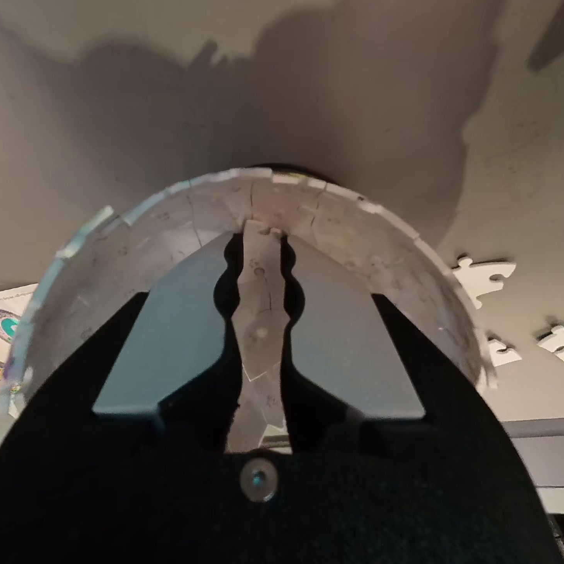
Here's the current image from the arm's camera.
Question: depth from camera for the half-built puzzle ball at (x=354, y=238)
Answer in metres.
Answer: The camera is 0.108 m from the half-built puzzle ball at (x=354, y=238).

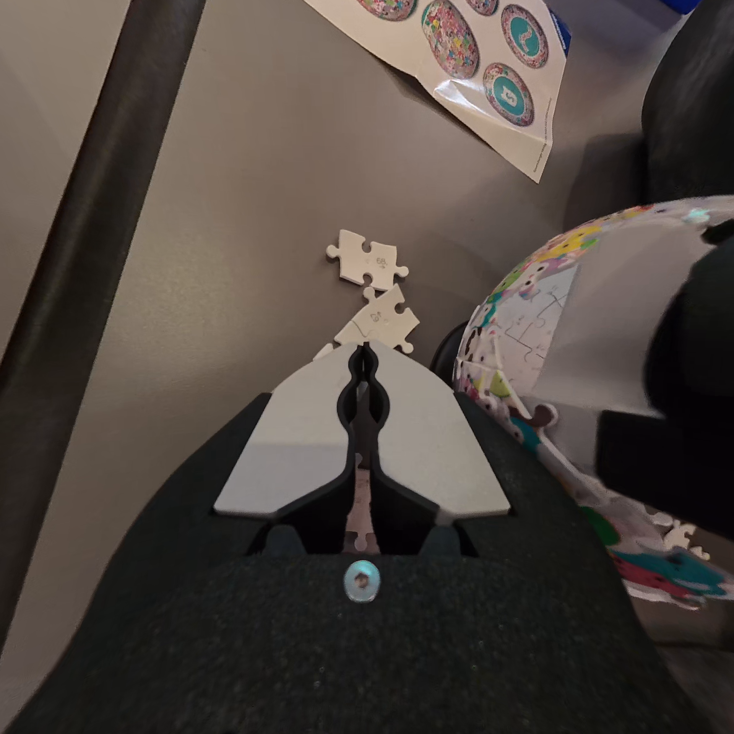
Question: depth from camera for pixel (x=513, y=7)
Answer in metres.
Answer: The camera is 0.217 m from pixel (x=513, y=7).

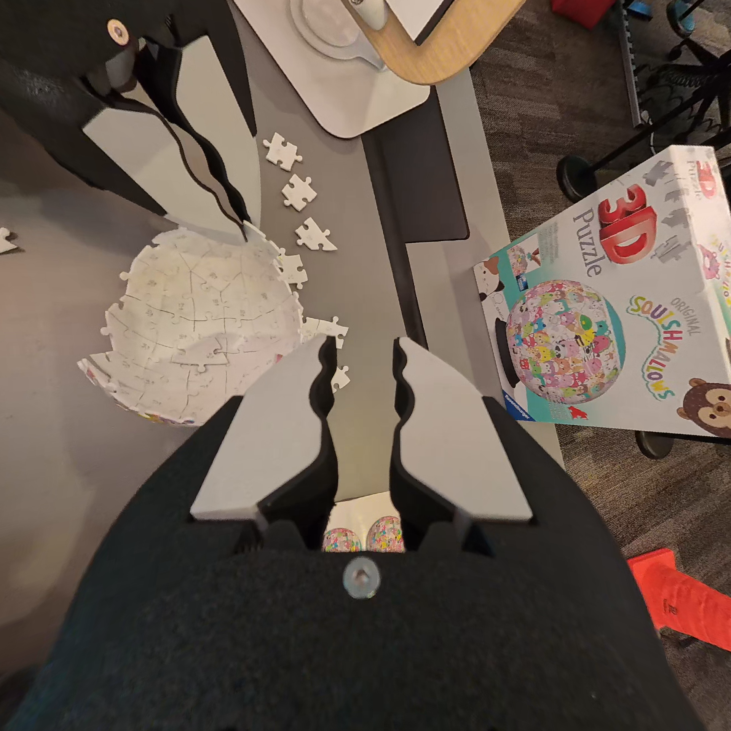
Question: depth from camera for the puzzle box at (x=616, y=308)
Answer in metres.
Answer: The camera is 0.241 m from the puzzle box at (x=616, y=308).

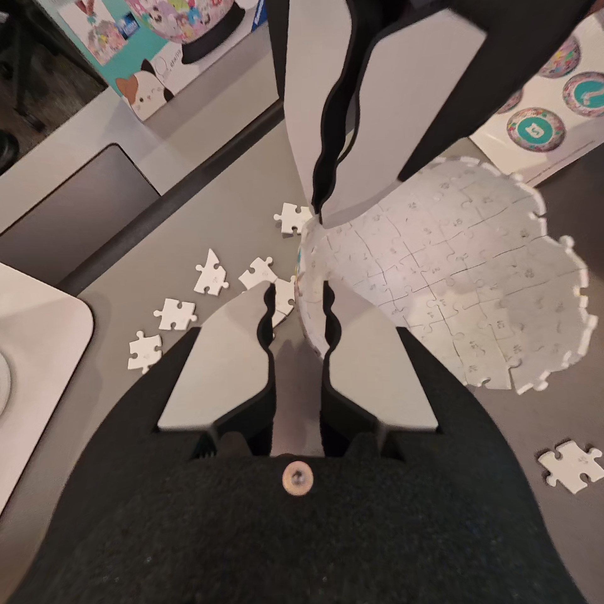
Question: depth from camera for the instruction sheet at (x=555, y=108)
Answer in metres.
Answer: The camera is 0.219 m from the instruction sheet at (x=555, y=108).

